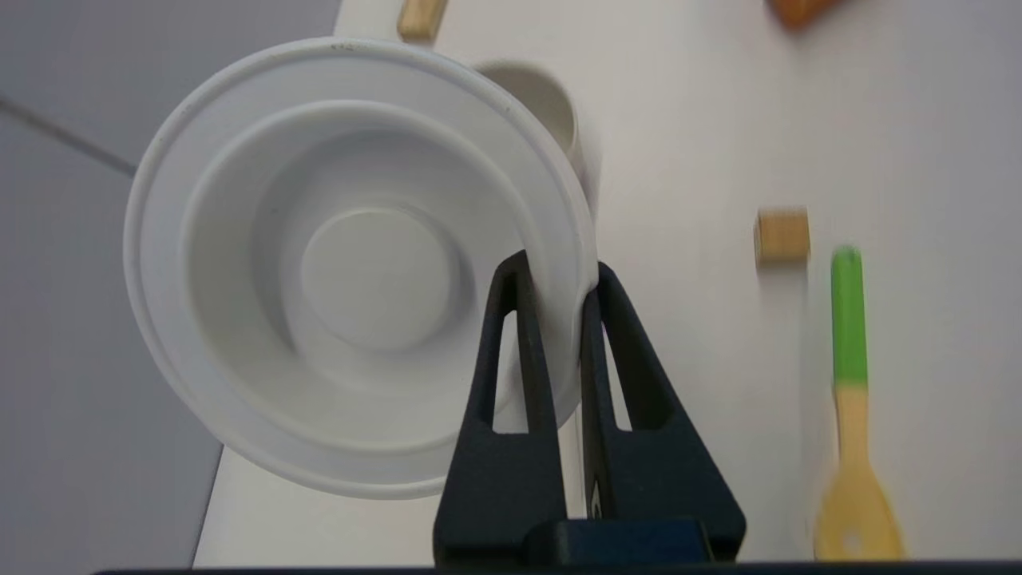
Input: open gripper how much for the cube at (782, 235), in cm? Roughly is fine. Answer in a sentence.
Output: For the cube at (782, 235), the width is 3 centimeters.
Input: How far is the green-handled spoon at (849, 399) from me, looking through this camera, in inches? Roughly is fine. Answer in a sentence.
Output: The green-handled spoon at (849, 399) has a depth from the camera of 11 inches.
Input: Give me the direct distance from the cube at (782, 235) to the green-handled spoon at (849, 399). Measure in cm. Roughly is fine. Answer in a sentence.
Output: From the cube at (782, 235) to the green-handled spoon at (849, 399) it is 10 centimeters.
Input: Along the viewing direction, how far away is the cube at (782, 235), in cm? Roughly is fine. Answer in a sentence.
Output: The camera is separated from the cube at (782, 235) by 31 centimeters.
